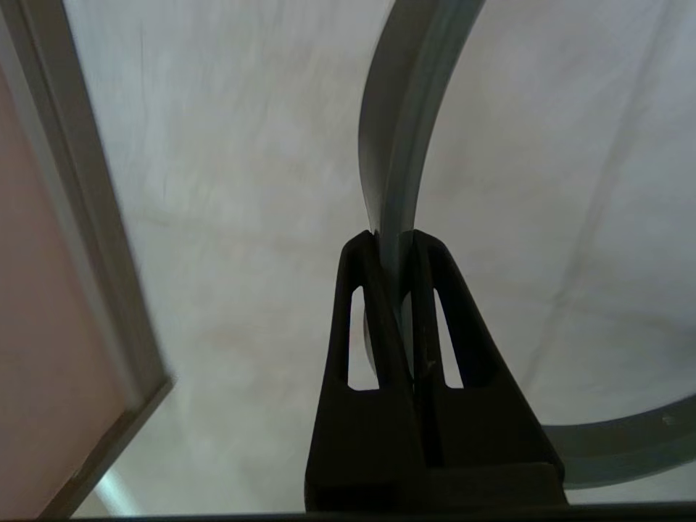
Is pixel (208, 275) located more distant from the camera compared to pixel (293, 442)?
No
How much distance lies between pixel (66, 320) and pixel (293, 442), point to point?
Going straight from pixel (66, 320) to pixel (293, 442) covers 0.230m.
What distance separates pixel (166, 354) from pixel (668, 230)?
Measured in 3D, the distance from pixel (166, 354) to pixel (668, 230) is 0.393m.
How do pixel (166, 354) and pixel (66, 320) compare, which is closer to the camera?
Of pixel (166, 354) and pixel (66, 320), the one in front from the camera's view is pixel (66, 320).
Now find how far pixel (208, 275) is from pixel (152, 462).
Between pixel (152, 462) and pixel (208, 275), the distance is 0.325m.
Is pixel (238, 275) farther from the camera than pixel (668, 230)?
Yes
